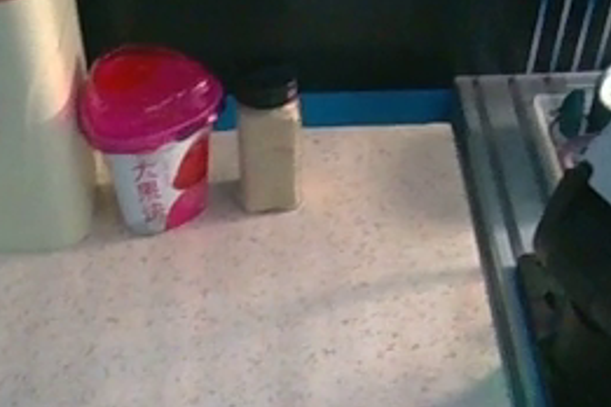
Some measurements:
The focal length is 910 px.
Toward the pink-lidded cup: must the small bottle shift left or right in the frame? left
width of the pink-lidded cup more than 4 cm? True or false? true
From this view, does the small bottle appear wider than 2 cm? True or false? true
